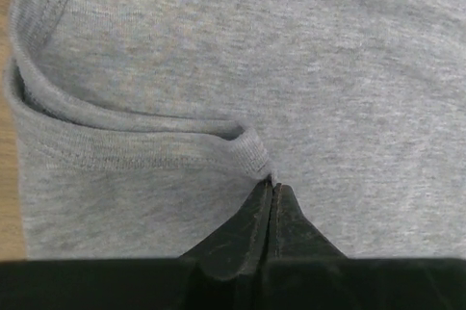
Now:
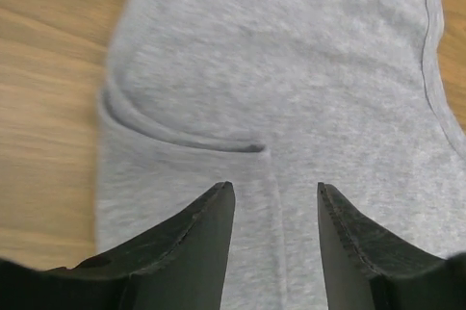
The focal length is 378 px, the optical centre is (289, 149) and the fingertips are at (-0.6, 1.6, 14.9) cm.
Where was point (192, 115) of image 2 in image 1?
[161, 91]
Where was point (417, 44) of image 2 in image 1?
out of view
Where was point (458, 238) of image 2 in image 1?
out of view
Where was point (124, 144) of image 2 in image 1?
[45, 139]
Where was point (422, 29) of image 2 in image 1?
out of view
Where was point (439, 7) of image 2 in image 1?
out of view
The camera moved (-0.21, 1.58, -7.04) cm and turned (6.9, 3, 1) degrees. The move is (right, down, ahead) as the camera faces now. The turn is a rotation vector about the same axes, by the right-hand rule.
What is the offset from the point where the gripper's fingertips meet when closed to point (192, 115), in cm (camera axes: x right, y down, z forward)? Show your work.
Match in image 1: (161, 91)
Lens distortion: small
With the camera's turn undone = (161, 91) rotated by (-6.9, -3, -1) degrees = (139, 139)
Disparity in x = 139 - 192 = -53 px
Pixels from centre = 139 - 289 = -150 px
Depth = (focal length * move right - pixels from centre * move ahead) / disparity = (378 * (-0.21) - (-150) * (-7.04)) / (-53) = (-79.38 - 1056) / (-53) = -1135.38 / (-53) = 21.4 cm
Right of the camera = (x - centre x) * depth / focal length = (192 - 289) * 21.4 / 378 = -5.5 cm
Down from the camera = (y - centre y) * depth / focal length = (115 - 149) * 21.4 / 378 = -1.9 cm
From the fingertips = (right, down, depth) - fingertips = (-5.5, -1.9, 21.4) - (-0.6, 1.6, 14.9) = (-4.9, -3.5, 6.5) cm
Would closing now pinch that exact spot? no
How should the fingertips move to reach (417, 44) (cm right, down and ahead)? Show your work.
Match in image 1: out of view, so can't triangulate
Estimated depth ≈ 26.4 cm
Right of the camera = (x - centre x) * depth / focal length = (417 - 289) * 26.4 / 378 = 8.9 cm
Down from the camera = (y - centre y) * depth / focal length = (44 - 149) * 26.4 / 378 = -7.3 cm
From the fingertips = (right, down, depth) - fingertips = (8.9, -7.3, 26.4) - (-0.6, 1.6, 14.9) = (9.5, -8.9, 11.5) cm
Would closing now pinch that exact spot? no
